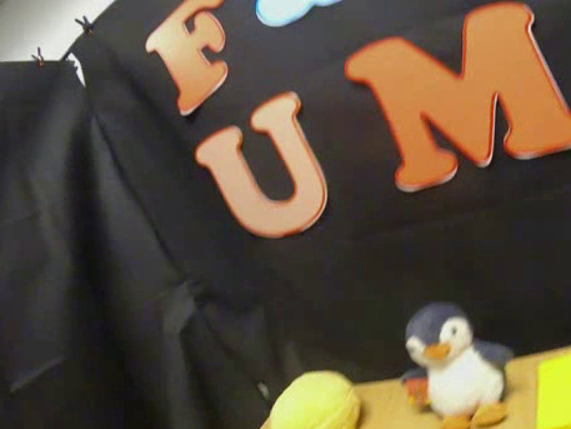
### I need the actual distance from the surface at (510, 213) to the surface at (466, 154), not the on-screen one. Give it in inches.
~6in

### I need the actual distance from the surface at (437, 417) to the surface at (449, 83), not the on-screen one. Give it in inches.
~26in

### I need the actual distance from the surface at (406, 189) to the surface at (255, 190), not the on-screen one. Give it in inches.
~14in

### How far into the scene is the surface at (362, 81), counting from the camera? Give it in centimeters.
Maybe 74cm.

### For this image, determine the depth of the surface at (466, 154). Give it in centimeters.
The depth is 67cm.

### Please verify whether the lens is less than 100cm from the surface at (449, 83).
Yes

